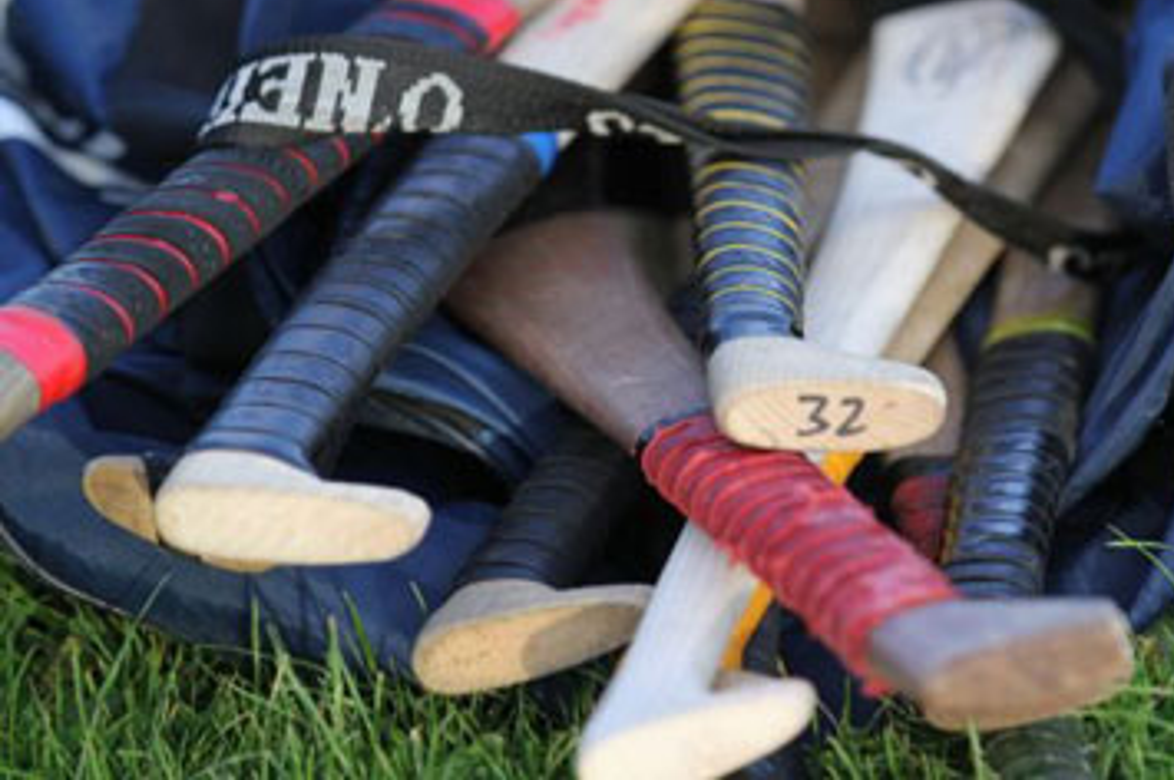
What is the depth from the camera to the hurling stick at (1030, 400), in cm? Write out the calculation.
Opposite edges: (1084, 145), (992, 598)
Actual span across the view ≈ 10.6 cm
Span in pixels = √((1084 - 992)² + (598 - 145)²) = 462 px
Focal length ≈ 9850 px
Distance = focal length · actual span / span in pixels = 9850 · 10.6 / 462 = 226.0 cm
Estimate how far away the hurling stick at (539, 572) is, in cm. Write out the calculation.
Opposite edges: (607, 439), (430, 693)
Actual span across the view ≈ 6.8 cm
Span in pixels = √((607 - 430)² + (693 - 439)²) = 310 px
Distance = focal length · actual span / span in pixels = 9850 · 6.8 / 310 = 216.1 cm
